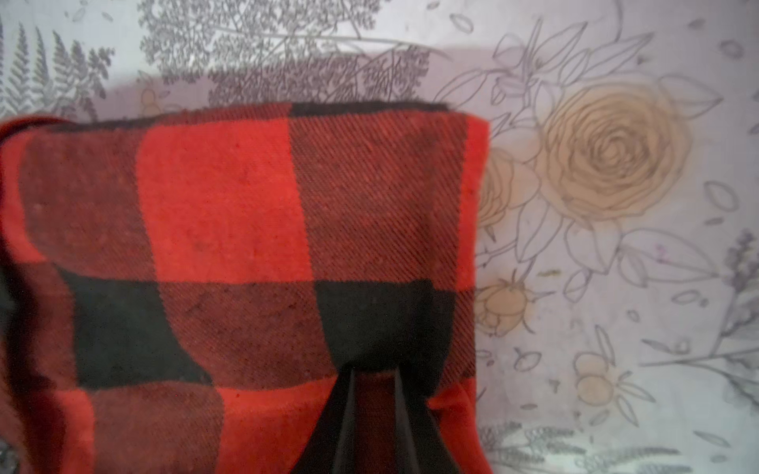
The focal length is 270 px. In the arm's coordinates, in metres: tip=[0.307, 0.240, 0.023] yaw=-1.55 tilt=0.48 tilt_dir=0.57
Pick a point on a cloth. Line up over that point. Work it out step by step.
Cloth: at (291, 247)
Going straight down, the gripper lands at: (371, 383)
Offset right in the picture ≈ -0.023 m
Offset up in the picture ≈ 0.045 m
Picture right, in the arm's axes = (cos(yaw), sin(yaw)) = (cos(-1.55), sin(-1.55)) = (0.021, -1.000)
Picture up, in the arm's axes = (-sin(yaw), cos(yaw)) = (1.000, 0.021)
Move = offset right × picture right + offset up × picture up = -0.023 × (0.021, -1.000) + 0.045 × (1.000, 0.021) = (0.045, 0.024) m
New position = tip + move = (0.307, 0.240) + (0.045, 0.024) = (0.352, 0.264) m
Length of the move = √(0.045² + 0.024²) = 0.051 m
Lined up to begin with (within 0.02 m)? 0.051 ≥ 0.02, so no
